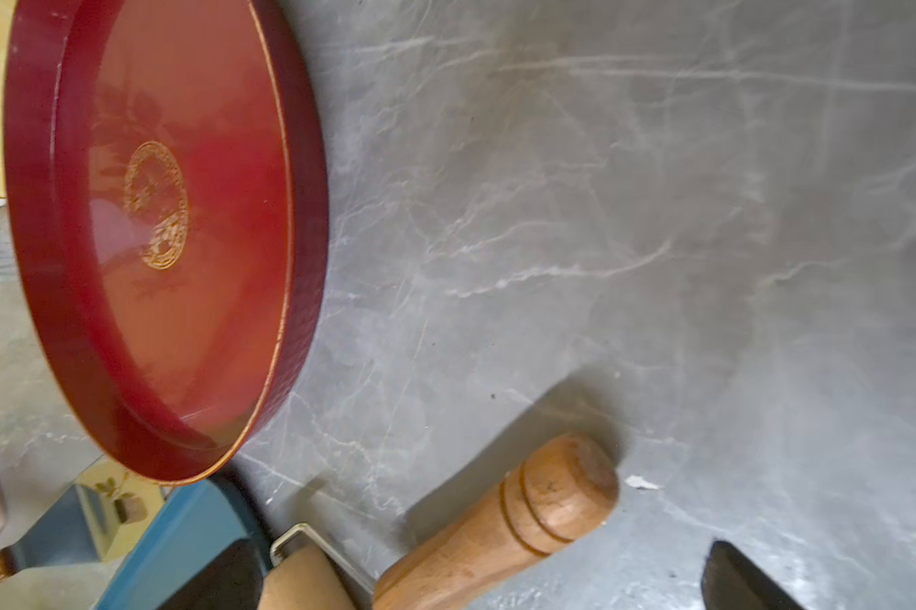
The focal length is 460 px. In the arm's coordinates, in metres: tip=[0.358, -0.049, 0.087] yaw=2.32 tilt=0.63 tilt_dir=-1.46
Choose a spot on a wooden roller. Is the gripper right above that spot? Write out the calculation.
Wooden roller: pixel (552, 500)
Where the gripper would land: (567, 459)
Gap right in the image: about -0.004 m
Gap up in the image: about -0.013 m
Image right, in the arm's axes = (cos(yaw), sin(yaw)) = (cos(2.32), sin(2.32)) = (-0.681, 0.732)
Image up, in the arm's axes = (-sin(yaw), cos(yaw)) = (-0.732, -0.681)
Move = gap right * image right + gap up * image up = -0.004 * (-0.681, 0.732) + (-0.013) * (-0.732, -0.681) = (0.012, 0.006) m
New position = tip + move = (0.358, -0.049) + (0.012, 0.006) = (0.370, -0.043) m
Length of the move = sqrt(0.012^2 + 0.006^2) = 0.013 m
Lined up (within 0.02 m)? 0.013 < 0.02, so yes
